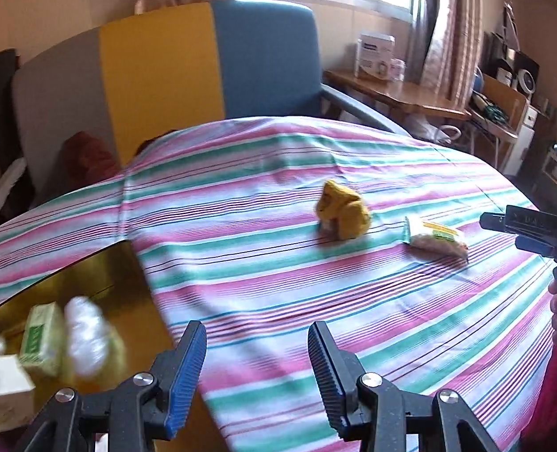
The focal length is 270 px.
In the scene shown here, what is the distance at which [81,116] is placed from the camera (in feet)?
2.202

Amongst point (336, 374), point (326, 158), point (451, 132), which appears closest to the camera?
point (336, 374)

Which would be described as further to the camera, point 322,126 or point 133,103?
point 133,103

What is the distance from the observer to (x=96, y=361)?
0.168 metres

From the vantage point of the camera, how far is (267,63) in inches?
32.08

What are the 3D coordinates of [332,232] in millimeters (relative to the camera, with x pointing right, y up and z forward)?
(67, -7, 332)

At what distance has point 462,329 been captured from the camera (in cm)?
23.8

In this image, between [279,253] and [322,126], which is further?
[322,126]

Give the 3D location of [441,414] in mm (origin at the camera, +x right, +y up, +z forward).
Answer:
(49, -52, 53)

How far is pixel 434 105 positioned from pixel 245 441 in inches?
46.74

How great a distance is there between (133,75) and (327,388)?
3.066ft

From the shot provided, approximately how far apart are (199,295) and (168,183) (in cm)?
22.0

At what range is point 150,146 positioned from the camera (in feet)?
1.572

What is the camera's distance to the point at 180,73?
734mm

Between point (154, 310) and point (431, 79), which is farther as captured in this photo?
point (431, 79)

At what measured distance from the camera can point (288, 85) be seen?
0.873 meters

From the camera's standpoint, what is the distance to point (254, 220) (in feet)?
1.142

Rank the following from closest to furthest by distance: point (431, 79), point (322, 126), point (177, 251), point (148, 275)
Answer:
point (148, 275) < point (177, 251) < point (322, 126) < point (431, 79)

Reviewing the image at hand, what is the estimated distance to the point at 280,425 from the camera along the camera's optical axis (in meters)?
0.168

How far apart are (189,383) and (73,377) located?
207mm

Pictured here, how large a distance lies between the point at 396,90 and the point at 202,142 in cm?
93.4

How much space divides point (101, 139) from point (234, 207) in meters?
0.696

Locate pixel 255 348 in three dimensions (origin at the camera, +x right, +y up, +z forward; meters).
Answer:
(-0.019, -0.106, 0.219)
